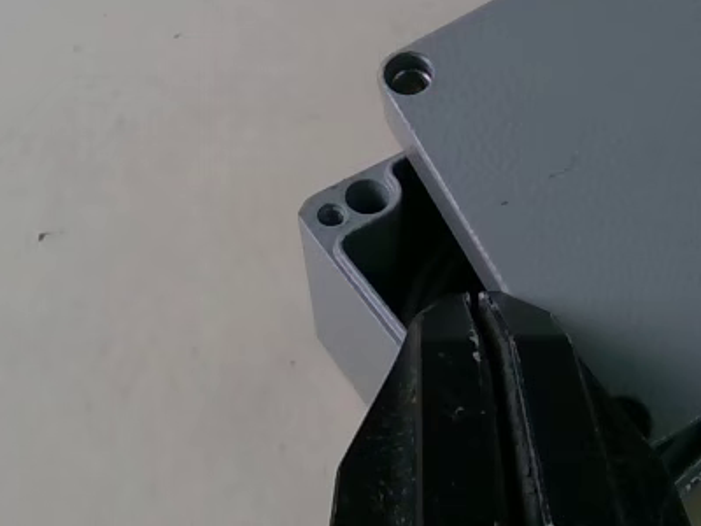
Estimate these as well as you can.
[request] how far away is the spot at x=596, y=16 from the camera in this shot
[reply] Around 10.5cm.
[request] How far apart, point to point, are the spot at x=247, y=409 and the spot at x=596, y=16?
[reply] About 9.3cm apart.
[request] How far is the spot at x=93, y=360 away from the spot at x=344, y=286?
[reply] About 6.3cm apart.
